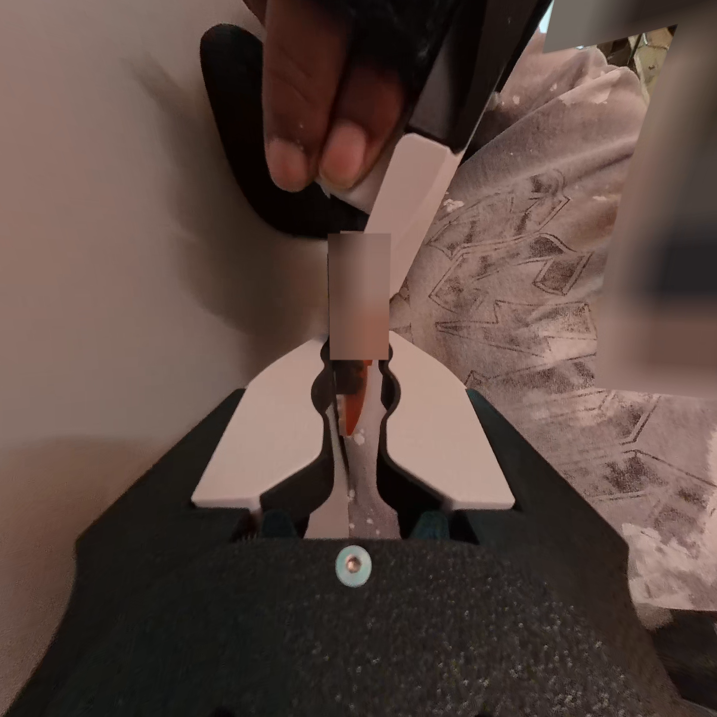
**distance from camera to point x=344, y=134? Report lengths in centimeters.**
7.8 centimeters

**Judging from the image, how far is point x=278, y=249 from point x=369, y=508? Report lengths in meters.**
0.225 meters

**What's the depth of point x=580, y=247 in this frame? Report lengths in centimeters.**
22.7 centimeters

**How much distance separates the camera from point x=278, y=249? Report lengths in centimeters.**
22.8 centimeters

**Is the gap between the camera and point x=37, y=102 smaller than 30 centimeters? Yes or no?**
yes

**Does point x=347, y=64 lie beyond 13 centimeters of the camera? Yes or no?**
no

